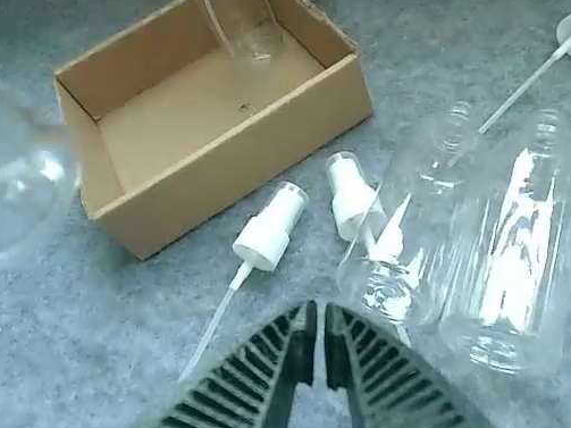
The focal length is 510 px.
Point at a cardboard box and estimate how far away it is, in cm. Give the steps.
Location: (234, 166)
Opposite edges: (82, 176), (329, 21)
Apparent size = √((329 − 82)² + (176 − 21)²) = 292 px
Physical size ≈ 15.7 cm
Distance = focal length × physical size / apparent size = 510 × 15.7 / 292 = 27.4 cm
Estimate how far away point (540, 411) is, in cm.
18.1
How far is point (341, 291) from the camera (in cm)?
23.2
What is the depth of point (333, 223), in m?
0.255
